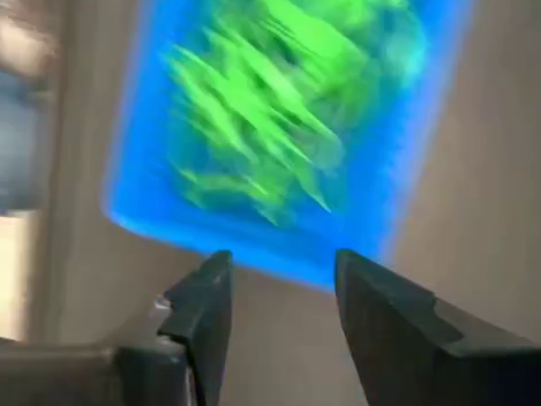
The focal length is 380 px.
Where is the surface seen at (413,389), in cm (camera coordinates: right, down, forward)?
(2.4, 3.2, 6.5)

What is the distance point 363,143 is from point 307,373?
13.6 centimetres

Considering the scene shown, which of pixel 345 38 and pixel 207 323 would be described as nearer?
pixel 207 323

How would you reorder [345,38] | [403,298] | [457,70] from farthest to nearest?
[457,70]
[345,38]
[403,298]

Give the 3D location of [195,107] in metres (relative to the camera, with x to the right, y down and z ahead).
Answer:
(-0.039, -0.049, 0.191)

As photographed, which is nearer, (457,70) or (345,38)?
(345,38)

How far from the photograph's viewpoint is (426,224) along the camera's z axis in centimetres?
20.9

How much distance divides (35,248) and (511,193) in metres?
0.277

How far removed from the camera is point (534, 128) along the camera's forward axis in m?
0.201

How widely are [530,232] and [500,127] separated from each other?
0.058m

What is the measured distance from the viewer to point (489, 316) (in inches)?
8.34

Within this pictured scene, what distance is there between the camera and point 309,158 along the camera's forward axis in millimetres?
194

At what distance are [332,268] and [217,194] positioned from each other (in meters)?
0.072

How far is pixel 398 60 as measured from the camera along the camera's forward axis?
7.04 inches

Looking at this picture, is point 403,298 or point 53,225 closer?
point 403,298

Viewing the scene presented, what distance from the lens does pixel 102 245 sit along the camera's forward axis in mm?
221

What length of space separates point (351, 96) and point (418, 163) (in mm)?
55

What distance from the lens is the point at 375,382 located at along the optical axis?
80 mm

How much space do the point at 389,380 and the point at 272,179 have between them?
134mm

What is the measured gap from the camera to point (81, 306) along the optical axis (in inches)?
8.89

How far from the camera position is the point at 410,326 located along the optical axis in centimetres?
6.5

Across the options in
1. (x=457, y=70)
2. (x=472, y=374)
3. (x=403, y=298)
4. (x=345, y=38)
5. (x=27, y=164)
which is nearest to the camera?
(x=472, y=374)

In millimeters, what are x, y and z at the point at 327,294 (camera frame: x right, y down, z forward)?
(32, 52, 216)
